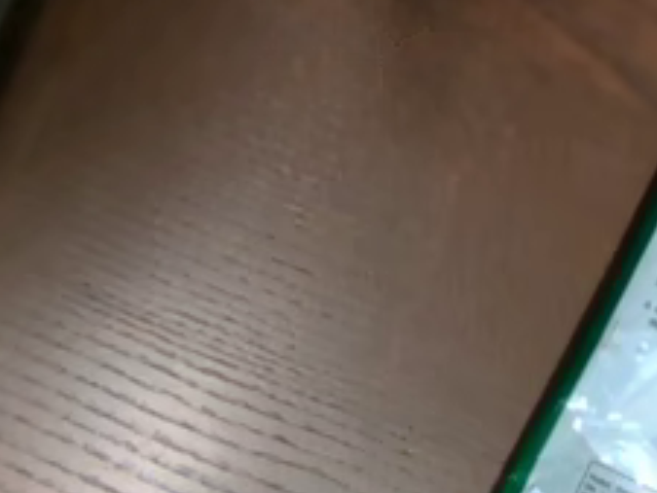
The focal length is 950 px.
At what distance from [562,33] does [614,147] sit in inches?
1.37

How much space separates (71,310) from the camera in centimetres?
27.2

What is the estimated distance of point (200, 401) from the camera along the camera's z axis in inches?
10.78

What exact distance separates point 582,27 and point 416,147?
5.6 cm

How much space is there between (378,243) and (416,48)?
0.179ft

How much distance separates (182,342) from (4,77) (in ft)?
0.28

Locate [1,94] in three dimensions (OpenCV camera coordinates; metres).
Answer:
(-0.086, -0.041, 0.264)

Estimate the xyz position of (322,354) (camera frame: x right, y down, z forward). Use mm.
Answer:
(-1, 30, 270)

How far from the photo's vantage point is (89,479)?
279 mm

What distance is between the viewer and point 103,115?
0.26m

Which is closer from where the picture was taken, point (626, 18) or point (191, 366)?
point (626, 18)

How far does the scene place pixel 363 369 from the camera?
0.27 metres

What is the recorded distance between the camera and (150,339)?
0.27 metres

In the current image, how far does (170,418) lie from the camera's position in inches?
10.83

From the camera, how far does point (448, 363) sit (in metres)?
0.27

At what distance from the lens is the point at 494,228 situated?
0.861ft

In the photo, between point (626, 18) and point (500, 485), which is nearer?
point (626, 18)

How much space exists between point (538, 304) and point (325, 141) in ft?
0.25

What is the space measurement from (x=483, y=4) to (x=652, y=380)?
0.372 ft

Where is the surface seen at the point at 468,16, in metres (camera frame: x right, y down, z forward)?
(0.038, -0.063, 0.254)
